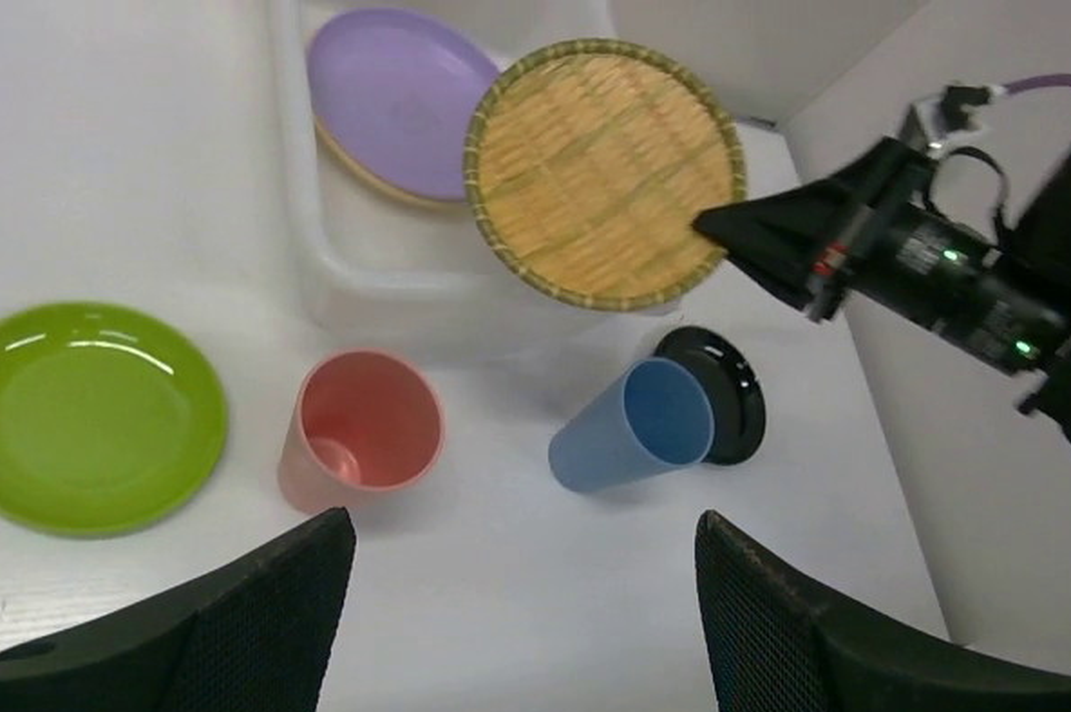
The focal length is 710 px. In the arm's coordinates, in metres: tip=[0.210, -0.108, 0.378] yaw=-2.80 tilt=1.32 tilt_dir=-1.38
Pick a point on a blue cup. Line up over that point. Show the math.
Blue cup: pixel (623, 447)
Going straight down, the gripper lands at: (240, 660)
Error right in the picture ≈ 0.221 m
Error up in the picture ≈ 0.153 m
Picture right, in the arm's axes = (cos(yaw), sin(yaw)) = (cos(-2.80), sin(-2.80)) = (-0.942, -0.335)
Picture up, in the arm's axes = (-sin(yaw), cos(yaw)) = (0.335, -0.942)
Move = error right · picture right + error up · picture up = 0.221 · (-0.942, -0.335) + 0.153 · (0.335, -0.942) = (-0.157, -0.218) m
New position = tip + move = (0.210, -0.108) + (-0.157, -0.218) = (0.053, -0.326) m
Distance to move = √((-0.157)² + (-0.218)²) = 0.269 m
Lined up to begin with (within 0.02 m)? 0.269 ≥ 0.02, so no
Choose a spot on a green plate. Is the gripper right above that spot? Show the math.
Green plate: pixel (96, 405)
Going straight down, the gripper lands at: (240, 660)
Error right in the picture ≈ -0.111 m
Error up in the picture ≈ 0.149 m
Picture right, in the arm's axes = (cos(yaw), sin(yaw)) = (cos(-2.80), sin(-2.80)) = (-0.942, -0.335)
Picture up, in the arm's axes = (-sin(yaw), cos(yaw)) = (0.335, -0.942)
Move = error right · picture right + error up · picture up = -0.111 · (-0.942, -0.335) + 0.149 · (0.335, -0.942) = (0.154, -0.103) m
New position = tip + move = (0.210, -0.108) + (0.154, -0.103) = (0.364, -0.211) m
Distance to move = √(0.154² + (-0.103)²) = 0.185 m
Lined up (within 0.02 m)? 0.185 ≥ 0.02, so no
